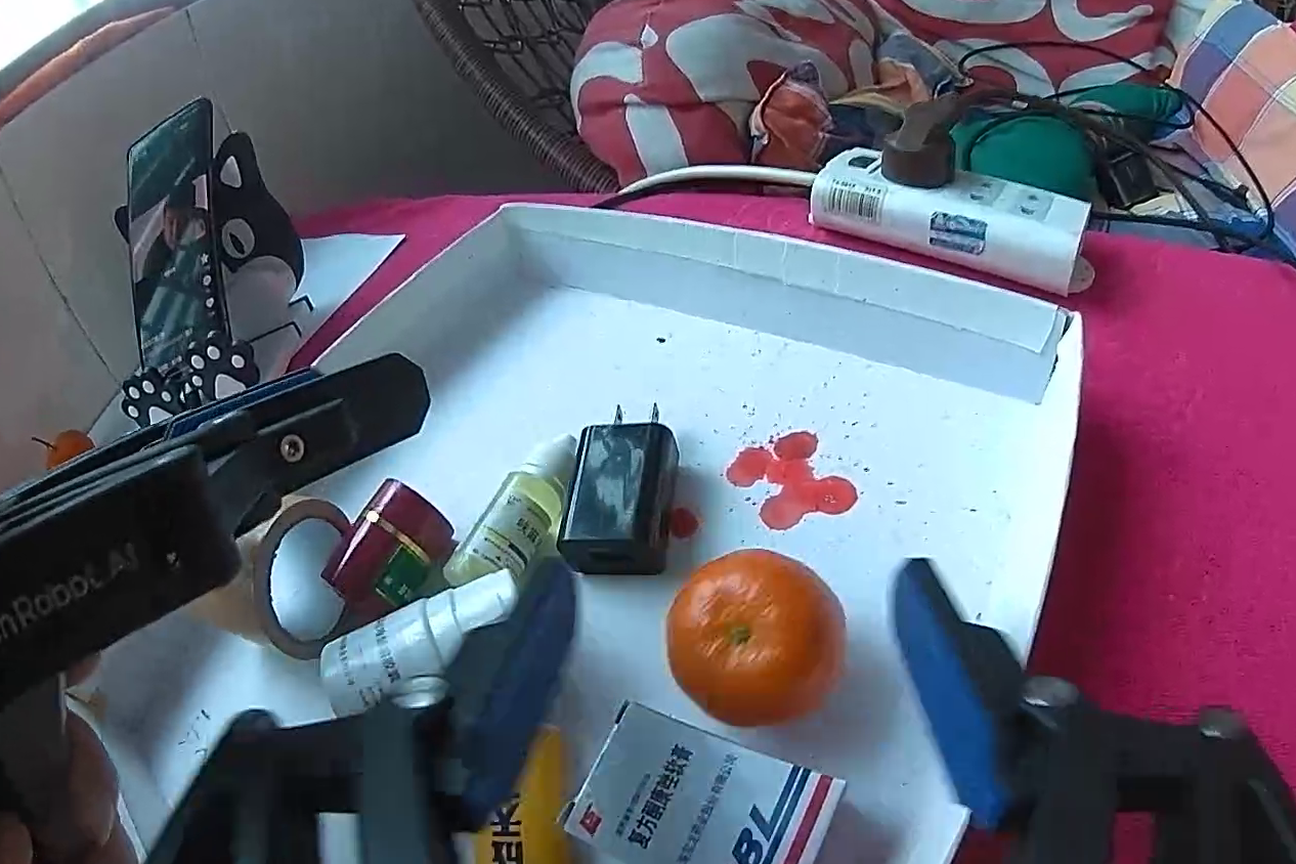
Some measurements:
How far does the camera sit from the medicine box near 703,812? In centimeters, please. 9.4 cm.
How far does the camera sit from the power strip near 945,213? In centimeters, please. 22.9 cm.
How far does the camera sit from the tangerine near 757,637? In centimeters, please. 12.1 cm.
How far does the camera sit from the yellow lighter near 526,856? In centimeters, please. 10.6 cm.
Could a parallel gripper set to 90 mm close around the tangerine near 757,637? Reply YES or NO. YES.
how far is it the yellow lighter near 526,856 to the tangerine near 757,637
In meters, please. 0.075 m.
